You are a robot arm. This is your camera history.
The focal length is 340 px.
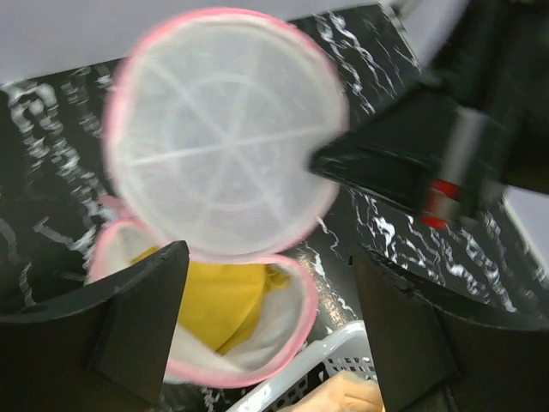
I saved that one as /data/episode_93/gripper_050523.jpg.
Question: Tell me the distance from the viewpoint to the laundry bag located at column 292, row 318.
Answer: The range from the camera to the laundry bag located at column 292, row 318 is 30 cm.

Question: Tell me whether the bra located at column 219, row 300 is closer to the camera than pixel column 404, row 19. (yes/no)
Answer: yes

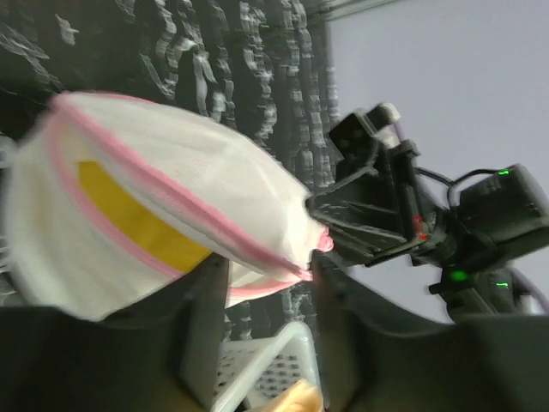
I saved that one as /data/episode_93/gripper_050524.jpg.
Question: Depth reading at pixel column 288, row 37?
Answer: Pixel column 288, row 37 appears at a camera distance of 49 cm.

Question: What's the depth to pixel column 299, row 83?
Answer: Seen from the camera, pixel column 299, row 83 lies at a depth of 53 cm.

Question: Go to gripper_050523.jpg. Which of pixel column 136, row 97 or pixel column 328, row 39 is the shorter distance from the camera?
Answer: In the depth comparison of pixel column 136, row 97 and pixel column 328, row 39, the closer one is pixel column 136, row 97.

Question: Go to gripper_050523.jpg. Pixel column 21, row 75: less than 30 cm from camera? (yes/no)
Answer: no

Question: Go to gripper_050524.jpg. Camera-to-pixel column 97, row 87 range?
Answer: The distance from the camera to pixel column 97, row 87 is 25 cm.

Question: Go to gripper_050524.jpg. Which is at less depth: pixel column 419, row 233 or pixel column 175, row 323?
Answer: Of pixel column 419, row 233 and pixel column 175, row 323, the lower depth value goes to pixel column 175, row 323.

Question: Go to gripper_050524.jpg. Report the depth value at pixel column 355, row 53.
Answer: Pixel column 355, row 53 is at a depth of 69 cm.

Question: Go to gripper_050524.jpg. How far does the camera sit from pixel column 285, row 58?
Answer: The depth at pixel column 285, row 58 is 49 cm.

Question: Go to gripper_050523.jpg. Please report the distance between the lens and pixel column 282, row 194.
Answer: The distance between the lens and pixel column 282, row 194 is 22 cm.

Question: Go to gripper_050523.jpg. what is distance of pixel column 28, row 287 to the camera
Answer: Pixel column 28, row 287 appears at a camera distance of 31 cm.

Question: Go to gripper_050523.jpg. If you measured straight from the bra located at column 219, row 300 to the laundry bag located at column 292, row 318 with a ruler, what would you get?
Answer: Between the bra located at column 219, row 300 and the laundry bag located at column 292, row 318, the distance is 7 cm.

